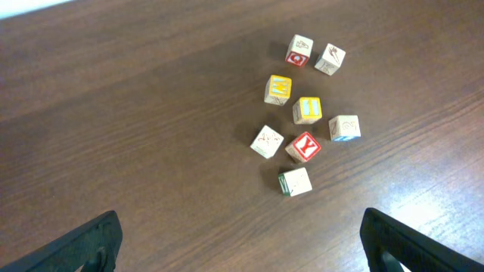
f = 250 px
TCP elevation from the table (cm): 24
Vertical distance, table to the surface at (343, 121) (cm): 3
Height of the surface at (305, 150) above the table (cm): 3
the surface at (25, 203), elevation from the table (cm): 0
